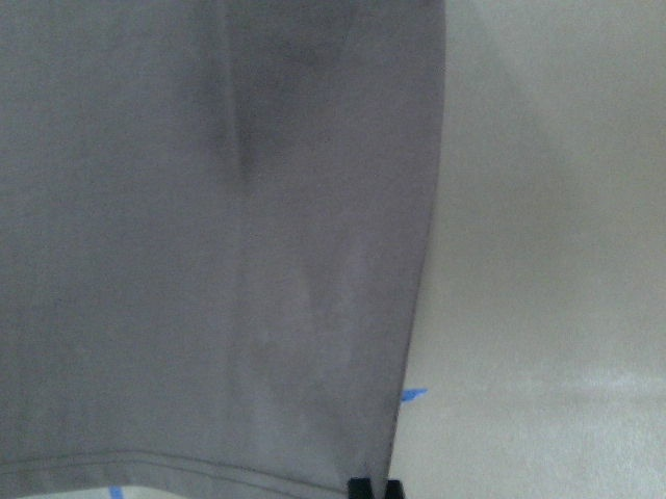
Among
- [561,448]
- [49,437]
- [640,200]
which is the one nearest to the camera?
[640,200]

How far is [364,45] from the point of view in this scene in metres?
0.254

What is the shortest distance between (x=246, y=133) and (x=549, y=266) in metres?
0.176

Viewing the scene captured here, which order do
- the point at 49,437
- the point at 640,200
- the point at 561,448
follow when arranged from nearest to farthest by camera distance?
the point at 640,200
the point at 561,448
the point at 49,437

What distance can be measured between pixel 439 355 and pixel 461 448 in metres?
0.057

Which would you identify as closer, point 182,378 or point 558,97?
point 558,97

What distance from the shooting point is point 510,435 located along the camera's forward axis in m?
0.268

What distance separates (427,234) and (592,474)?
15.9cm

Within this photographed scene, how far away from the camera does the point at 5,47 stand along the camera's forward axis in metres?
0.286

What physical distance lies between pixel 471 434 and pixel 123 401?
0.200 meters

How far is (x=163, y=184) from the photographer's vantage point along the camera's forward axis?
273 mm

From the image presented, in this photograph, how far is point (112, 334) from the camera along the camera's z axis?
0.279 metres

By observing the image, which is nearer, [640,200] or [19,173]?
[640,200]

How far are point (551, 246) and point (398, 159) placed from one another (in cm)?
9.1

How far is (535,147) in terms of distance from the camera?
0.795 ft

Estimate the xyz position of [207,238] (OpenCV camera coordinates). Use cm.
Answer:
(-7.1, -0.5, 26.8)

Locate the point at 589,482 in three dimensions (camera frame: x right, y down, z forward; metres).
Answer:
(0.139, 0.128, 0.261)

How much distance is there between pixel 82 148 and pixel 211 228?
0.094m

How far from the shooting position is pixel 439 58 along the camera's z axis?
0.251 m

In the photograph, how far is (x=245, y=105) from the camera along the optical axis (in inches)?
10.35

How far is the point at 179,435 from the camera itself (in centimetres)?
26.8

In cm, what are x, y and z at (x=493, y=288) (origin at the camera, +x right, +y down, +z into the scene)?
(8.5, 2.2, 25.7)

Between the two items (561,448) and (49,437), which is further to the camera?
(49,437)
